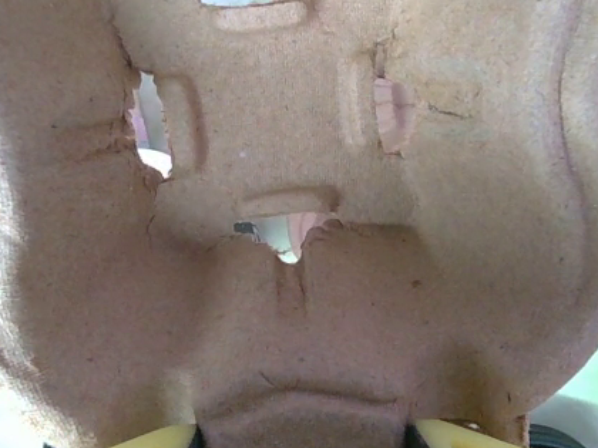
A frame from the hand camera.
Can you tell how far the brown pulp cup carrier at pixel x=306, y=161 is from the camera? Use a full sentence.
=> From the viewpoint of this photo, the brown pulp cup carrier at pixel x=306, y=161 is 10.6 centimeters away.
Give the 3D distance separating the brown pulp cup carrier at pixel x=306, y=161 and the spot at x=106, y=169. Use a full sentence.
=> Going straight from the brown pulp cup carrier at pixel x=306, y=161 to the spot at x=106, y=169 covers 3.7 centimeters.
Would you say the spot at x=356, y=377 sits under 4 centimeters away from the camera?
=> nope
Is the distance from the camera to the spot at x=222, y=430 smaller than the distance from the camera to the spot at x=235, y=147?
=> yep
How far off is the spot at x=175, y=179 from whoever took this picture? Use a full sentence.
=> In camera coordinates, the spot at x=175, y=179 has a depth of 10.5 centimeters.
